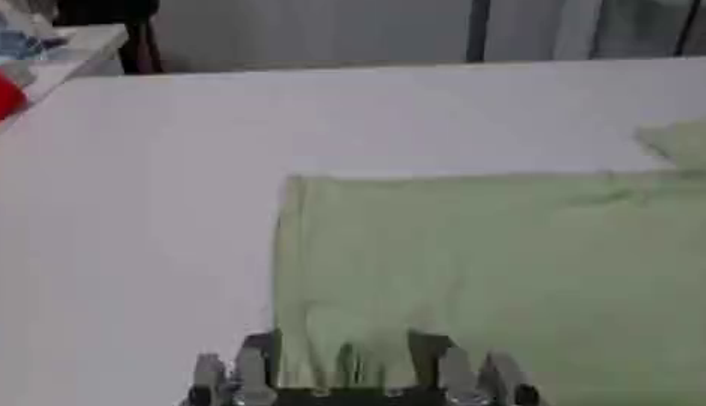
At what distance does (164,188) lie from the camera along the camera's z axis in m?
0.449

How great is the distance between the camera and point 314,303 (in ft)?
1.075

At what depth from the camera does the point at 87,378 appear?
0.280 m

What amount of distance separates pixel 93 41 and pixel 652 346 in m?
0.908

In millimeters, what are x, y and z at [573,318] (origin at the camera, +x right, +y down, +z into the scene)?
(138, 73, 317)

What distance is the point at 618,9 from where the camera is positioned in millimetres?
1461

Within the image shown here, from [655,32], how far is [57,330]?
4.716 feet

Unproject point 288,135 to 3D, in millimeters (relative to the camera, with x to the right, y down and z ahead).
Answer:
(-70, -72, 532)

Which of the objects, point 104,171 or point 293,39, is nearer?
point 104,171

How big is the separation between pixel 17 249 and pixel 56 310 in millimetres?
94

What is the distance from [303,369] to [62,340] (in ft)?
0.527

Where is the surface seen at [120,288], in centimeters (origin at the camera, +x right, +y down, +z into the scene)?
(-16.7, 6.1, 34.2)

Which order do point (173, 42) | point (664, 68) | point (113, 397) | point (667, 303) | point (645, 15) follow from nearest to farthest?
1. point (113, 397)
2. point (667, 303)
3. point (664, 68)
4. point (645, 15)
5. point (173, 42)

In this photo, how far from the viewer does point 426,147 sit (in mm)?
506

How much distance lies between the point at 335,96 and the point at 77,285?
372 mm

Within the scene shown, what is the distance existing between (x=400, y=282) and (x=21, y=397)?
0.245 m

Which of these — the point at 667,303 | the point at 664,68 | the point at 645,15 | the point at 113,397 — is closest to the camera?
the point at 113,397

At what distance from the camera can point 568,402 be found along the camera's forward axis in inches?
10.48

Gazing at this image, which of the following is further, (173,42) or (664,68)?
(173,42)

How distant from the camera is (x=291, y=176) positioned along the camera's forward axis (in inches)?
18.21

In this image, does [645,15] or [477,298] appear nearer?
[477,298]

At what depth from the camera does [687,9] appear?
116.2 centimetres

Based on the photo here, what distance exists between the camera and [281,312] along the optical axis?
321mm
